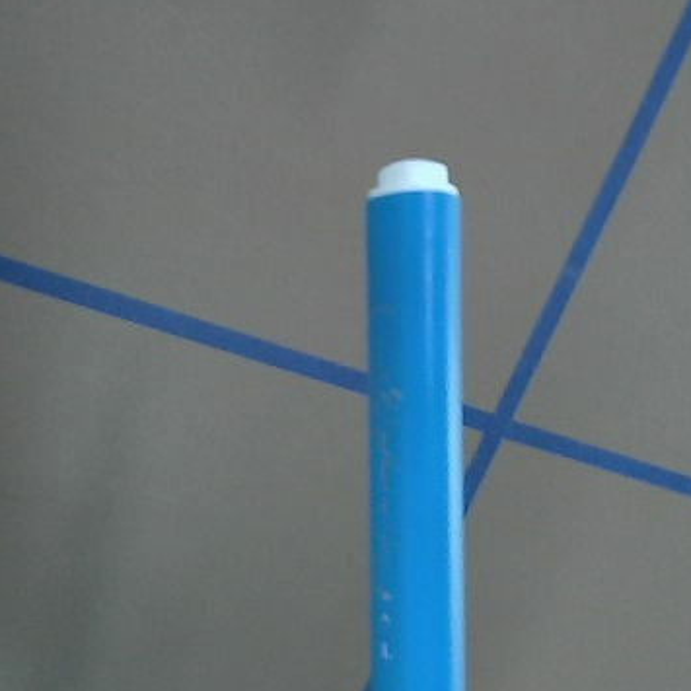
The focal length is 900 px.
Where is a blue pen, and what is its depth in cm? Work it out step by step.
Position in the image: (413, 203)
Edge pixels: (371, 481), (460, 480)
Apparent size = √((460 − 371)² + (481 − 480)²) = 89 px
Real size ≈ 1.4 cm
Distance from the camera = focal length × real size / apparent size = 900 × 1.4 / 89 = 14.2 cm
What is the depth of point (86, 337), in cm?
37.1
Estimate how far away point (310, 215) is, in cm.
37.4
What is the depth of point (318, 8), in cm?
34.5
